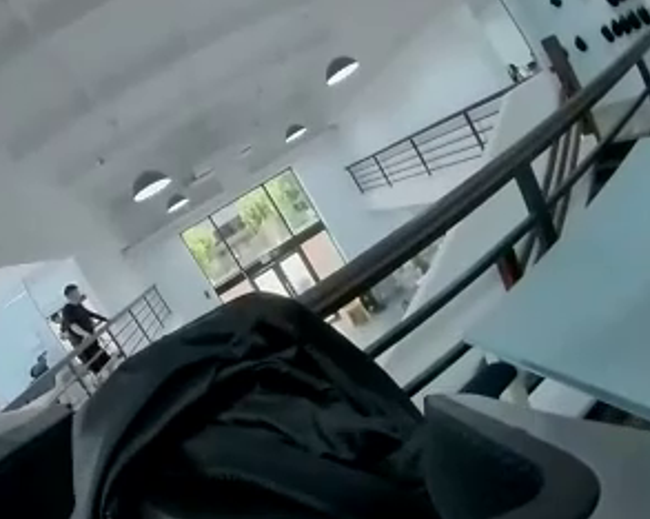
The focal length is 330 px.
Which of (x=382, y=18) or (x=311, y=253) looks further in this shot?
(x=311, y=253)

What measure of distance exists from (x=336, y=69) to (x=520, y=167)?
416.9cm

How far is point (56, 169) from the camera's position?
3.896 metres

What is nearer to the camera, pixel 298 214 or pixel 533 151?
pixel 533 151

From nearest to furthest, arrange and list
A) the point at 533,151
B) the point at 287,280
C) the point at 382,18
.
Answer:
the point at 533,151
the point at 382,18
the point at 287,280

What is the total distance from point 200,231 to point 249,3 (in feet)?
19.132

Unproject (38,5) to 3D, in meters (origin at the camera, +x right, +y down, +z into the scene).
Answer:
(-2.235, -2.116, 1.665)

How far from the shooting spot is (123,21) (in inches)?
99.80

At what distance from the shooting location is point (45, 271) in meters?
4.256

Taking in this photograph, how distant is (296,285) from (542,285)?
26.322 feet

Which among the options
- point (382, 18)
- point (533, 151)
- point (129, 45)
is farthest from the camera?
point (382, 18)

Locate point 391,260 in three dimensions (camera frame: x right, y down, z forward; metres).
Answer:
(0.169, 0.003, 0.858)

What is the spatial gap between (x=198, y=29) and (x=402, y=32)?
3778mm

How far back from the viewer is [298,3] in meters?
3.850

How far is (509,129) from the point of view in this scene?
9.770 ft

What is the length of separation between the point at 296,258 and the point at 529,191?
7798 mm

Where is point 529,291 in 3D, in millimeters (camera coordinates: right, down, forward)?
(537, 86, 846)

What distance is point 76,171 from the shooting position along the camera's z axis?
14.195ft

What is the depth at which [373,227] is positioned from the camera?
894.7cm

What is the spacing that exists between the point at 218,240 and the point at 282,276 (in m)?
1.921

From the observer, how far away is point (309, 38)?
15.692 ft

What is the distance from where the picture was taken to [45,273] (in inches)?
167.62

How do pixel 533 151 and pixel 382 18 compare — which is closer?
pixel 533 151
